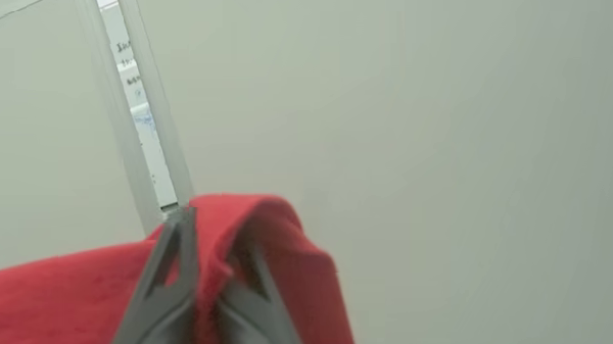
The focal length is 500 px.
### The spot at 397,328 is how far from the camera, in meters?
0.826 metres

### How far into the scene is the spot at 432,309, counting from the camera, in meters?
0.828 metres

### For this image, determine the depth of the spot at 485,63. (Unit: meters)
0.842 metres

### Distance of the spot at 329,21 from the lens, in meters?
0.836 metres

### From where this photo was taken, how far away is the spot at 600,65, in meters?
0.847 metres

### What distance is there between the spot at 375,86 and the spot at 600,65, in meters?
0.321 metres

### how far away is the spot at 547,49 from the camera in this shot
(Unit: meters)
0.845 metres

